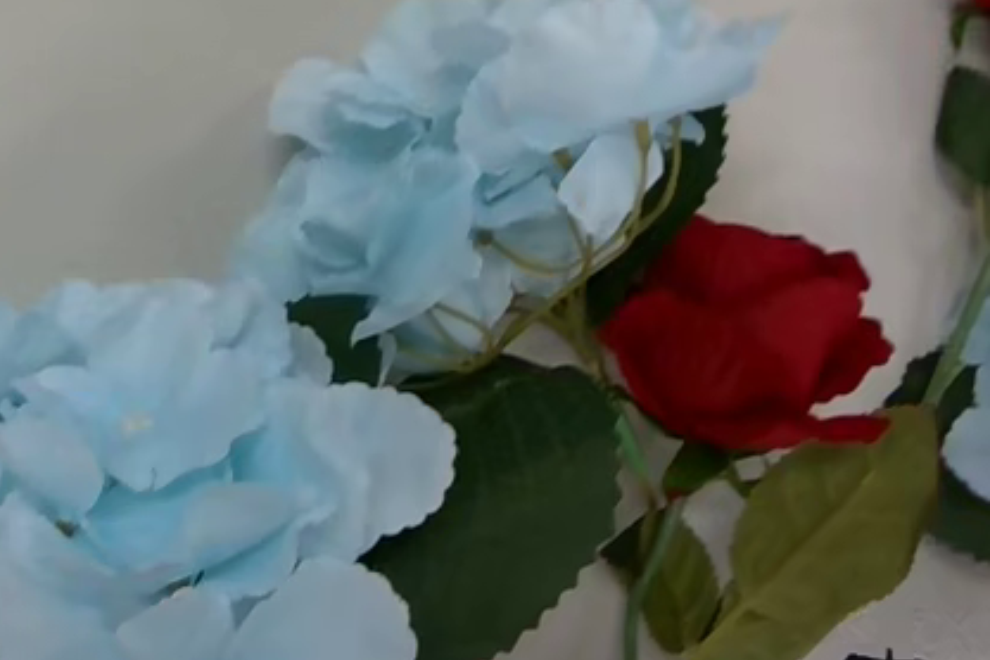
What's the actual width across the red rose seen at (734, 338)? 2.9 in
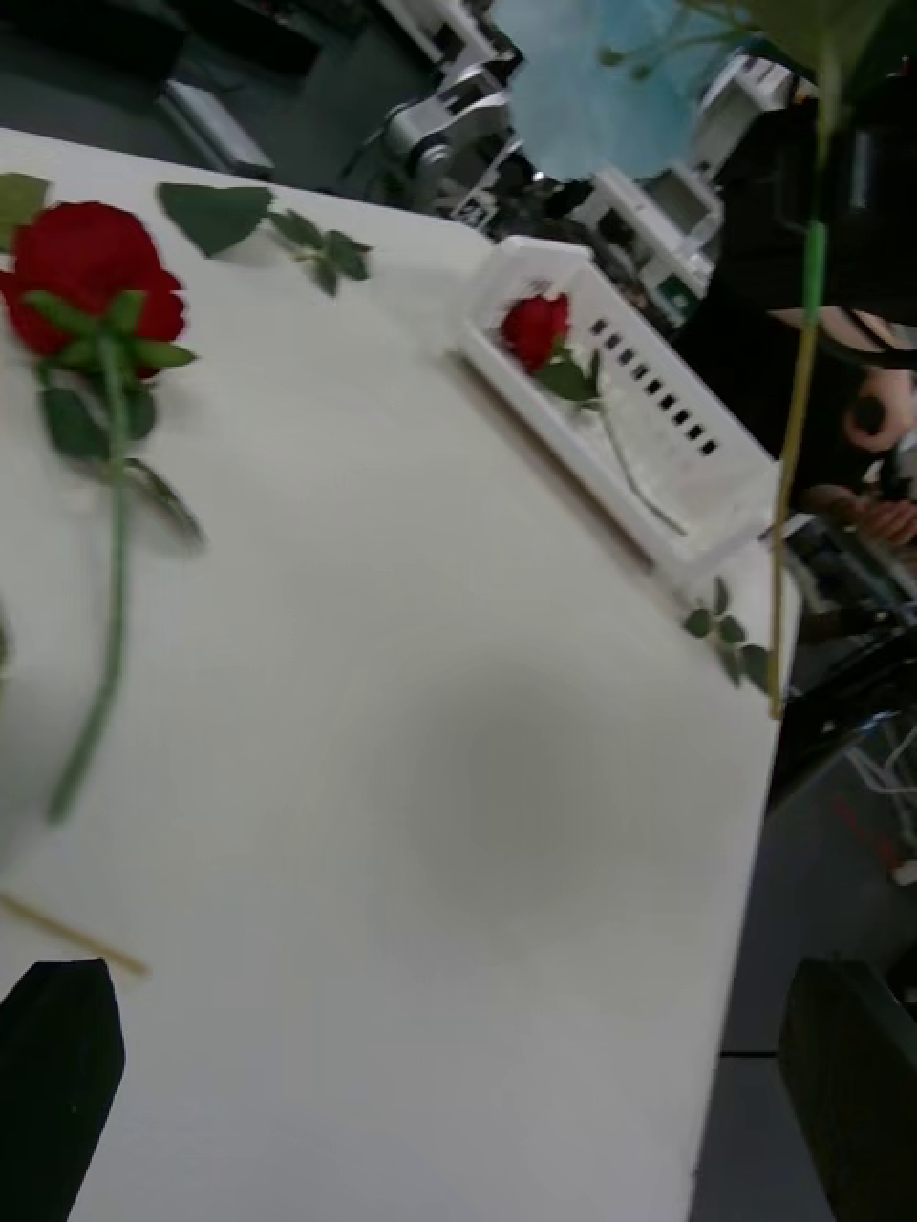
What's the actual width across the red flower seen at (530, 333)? 2.3 in
